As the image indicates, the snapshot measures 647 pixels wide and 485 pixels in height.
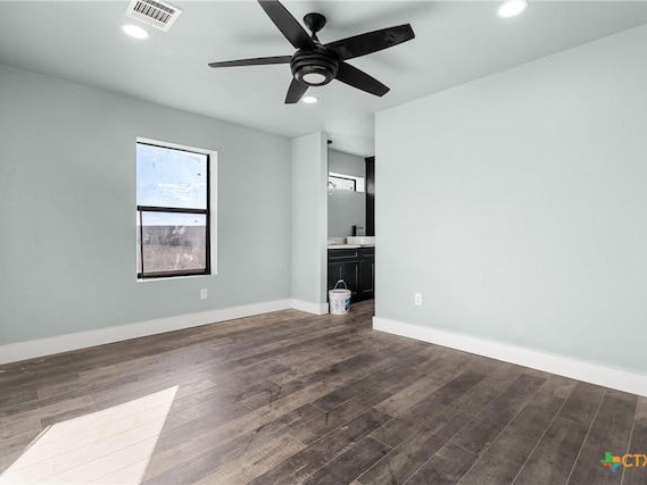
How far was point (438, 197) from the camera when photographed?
3.38m

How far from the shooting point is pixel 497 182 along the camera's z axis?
116 inches

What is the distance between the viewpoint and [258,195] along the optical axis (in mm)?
4735

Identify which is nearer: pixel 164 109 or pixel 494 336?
pixel 494 336

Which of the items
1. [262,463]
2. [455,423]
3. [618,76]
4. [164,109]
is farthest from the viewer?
[164,109]

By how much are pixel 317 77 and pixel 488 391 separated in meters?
2.43

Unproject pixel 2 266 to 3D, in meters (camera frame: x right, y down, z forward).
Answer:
(-2.70, 0.20, 2.98)

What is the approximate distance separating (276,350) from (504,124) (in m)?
2.87

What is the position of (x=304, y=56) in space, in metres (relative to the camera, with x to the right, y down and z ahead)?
(-0.11, -1.13, 2.09)

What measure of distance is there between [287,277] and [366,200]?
241 centimetres

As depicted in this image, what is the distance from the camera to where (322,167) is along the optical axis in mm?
4725

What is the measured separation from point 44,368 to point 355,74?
10.9ft

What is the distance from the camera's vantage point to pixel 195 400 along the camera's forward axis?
90.2 inches

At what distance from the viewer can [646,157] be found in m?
2.24

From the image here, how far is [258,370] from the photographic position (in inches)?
109

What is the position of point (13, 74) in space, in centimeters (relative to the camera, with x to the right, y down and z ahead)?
(-265, -144, 302)

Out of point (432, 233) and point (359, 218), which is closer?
point (432, 233)

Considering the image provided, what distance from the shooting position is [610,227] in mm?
2378

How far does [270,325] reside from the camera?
413 cm

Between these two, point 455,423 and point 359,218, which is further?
point 359,218

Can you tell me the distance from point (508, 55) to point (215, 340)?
3.69 meters

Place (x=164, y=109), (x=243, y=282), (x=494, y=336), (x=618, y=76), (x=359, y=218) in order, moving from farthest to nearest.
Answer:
1. (x=359, y=218)
2. (x=243, y=282)
3. (x=164, y=109)
4. (x=494, y=336)
5. (x=618, y=76)

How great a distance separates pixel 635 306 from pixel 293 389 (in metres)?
2.43
